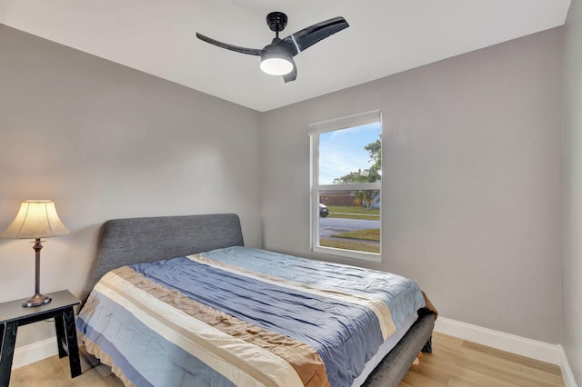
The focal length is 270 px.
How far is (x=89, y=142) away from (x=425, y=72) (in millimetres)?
3215

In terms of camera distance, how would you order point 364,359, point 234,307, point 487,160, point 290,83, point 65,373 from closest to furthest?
point 364,359
point 234,307
point 65,373
point 487,160
point 290,83

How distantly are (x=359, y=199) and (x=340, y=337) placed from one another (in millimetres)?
2018

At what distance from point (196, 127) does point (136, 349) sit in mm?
2437

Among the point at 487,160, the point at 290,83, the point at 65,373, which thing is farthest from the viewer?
the point at 290,83

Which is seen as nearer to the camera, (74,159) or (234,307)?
(234,307)

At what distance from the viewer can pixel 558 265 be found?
2002 mm

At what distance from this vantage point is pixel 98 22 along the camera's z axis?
1.99 metres

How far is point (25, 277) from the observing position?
2.09 m

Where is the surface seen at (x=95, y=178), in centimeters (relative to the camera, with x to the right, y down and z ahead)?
(-179, -14, 243)

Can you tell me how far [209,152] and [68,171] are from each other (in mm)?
1424

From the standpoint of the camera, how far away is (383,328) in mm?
1546

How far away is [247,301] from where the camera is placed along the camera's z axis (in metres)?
1.70

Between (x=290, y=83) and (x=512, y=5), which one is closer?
(x=512, y=5)

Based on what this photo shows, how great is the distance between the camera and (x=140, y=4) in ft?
5.93

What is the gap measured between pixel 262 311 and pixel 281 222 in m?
2.25

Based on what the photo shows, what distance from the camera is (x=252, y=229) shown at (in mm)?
3895

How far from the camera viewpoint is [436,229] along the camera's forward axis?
99.4 inches

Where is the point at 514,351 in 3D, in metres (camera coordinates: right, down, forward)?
(1.79, 1.27, 2.14)

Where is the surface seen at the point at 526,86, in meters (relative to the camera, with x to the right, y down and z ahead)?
(1.89, -0.85, 2.13)

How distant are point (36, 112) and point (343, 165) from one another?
2.94 meters

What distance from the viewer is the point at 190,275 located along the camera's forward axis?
2.25m

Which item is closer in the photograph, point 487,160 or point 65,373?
point 65,373
